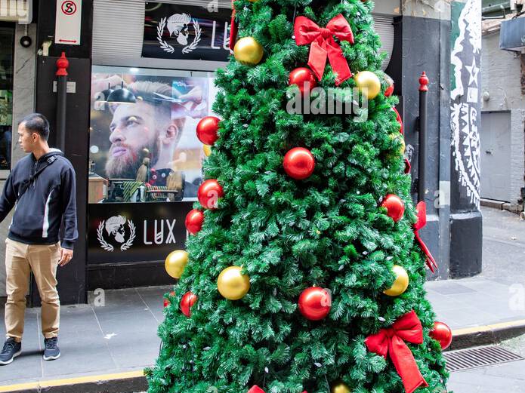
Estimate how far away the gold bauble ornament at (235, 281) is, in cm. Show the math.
Edges: (233, 265), (233, 301)
True size ~ 15.0 cm
Apparent size = 301 - 265 = 36 px
Focal length ~ 660 px
Depth = focal length * true size / apparent size = 660 * 15.0 / 36 = 275.0 cm
